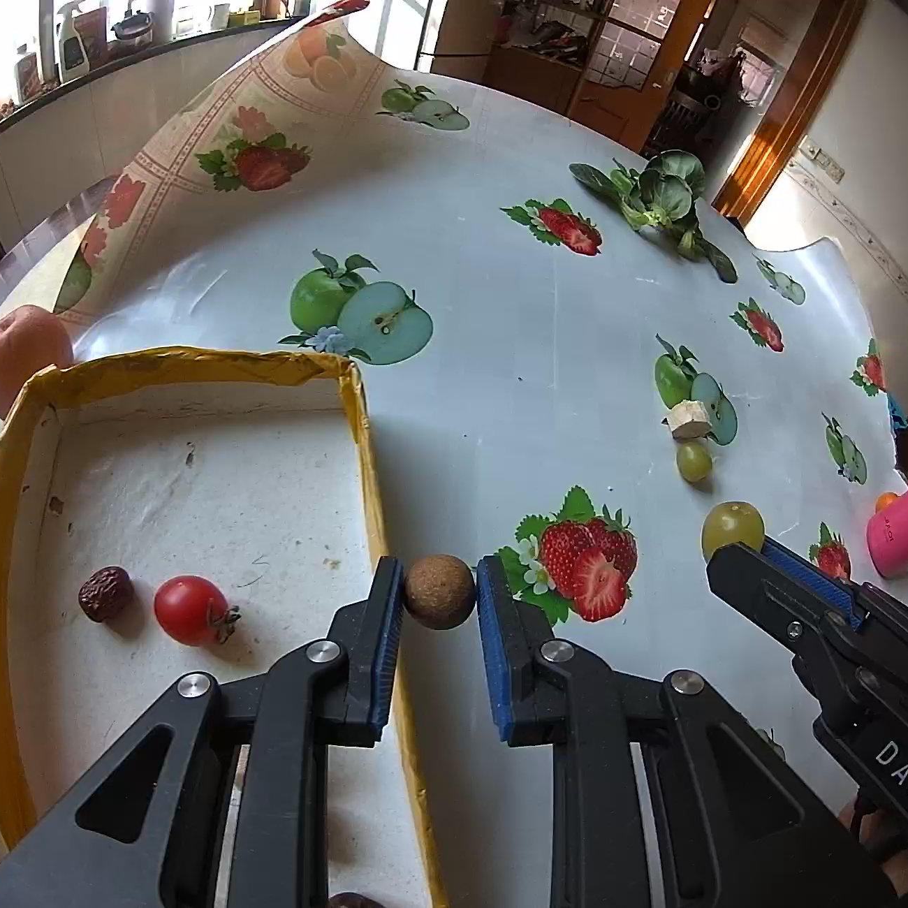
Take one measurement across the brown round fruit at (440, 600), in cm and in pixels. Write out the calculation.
True size: about 2.1 cm
Edge pixels: (440, 554), (440, 630)
Size in pixels = 630 - 554 = 76 px
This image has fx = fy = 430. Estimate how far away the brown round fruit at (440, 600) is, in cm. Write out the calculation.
Distance = focal length * true size / size in pixels = 430 * 2.1 / 76 = 11.9 cm
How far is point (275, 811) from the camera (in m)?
0.041
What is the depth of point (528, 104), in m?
0.352
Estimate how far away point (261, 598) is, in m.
0.171
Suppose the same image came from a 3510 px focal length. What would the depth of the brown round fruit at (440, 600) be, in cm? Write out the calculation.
Distance = focal length * true size / size in pixels = 3510 * 2.1 / 76 = 97.0 cm
